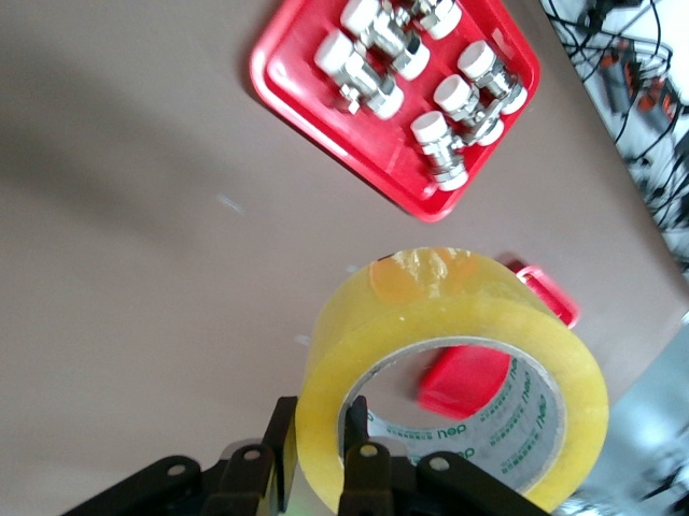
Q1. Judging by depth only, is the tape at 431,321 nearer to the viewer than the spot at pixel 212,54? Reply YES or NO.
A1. YES

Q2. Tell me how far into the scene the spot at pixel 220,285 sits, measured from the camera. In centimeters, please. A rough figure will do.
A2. Its depth is about 54 centimeters.

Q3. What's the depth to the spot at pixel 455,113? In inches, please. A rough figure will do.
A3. Approximately 21 inches.

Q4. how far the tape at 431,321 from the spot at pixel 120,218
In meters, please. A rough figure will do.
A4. I get 0.43 meters.

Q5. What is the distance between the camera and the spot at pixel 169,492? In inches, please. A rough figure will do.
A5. Depth: 4 inches.

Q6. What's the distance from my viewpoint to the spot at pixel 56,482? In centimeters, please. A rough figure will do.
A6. Around 57 centimeters.

